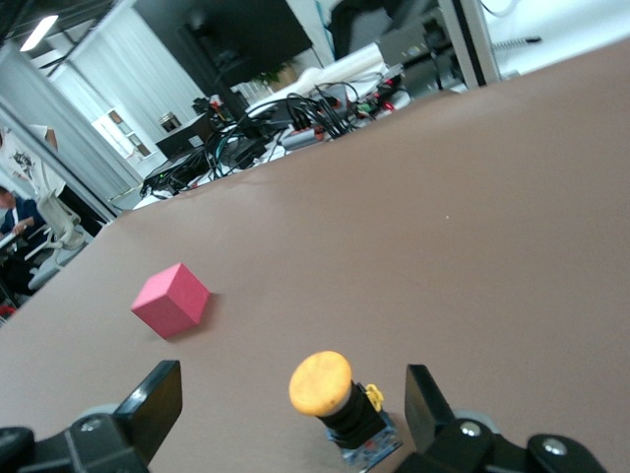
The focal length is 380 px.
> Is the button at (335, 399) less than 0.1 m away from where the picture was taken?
no
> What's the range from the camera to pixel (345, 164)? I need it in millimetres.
approximately 601 mm
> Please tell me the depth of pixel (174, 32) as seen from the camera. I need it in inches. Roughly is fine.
approximately 40 in
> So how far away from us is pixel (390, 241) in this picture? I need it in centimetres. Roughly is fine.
approximately 39 cm
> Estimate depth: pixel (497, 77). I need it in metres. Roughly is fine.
approximately 0.51 m
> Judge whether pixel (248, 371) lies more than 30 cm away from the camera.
yes
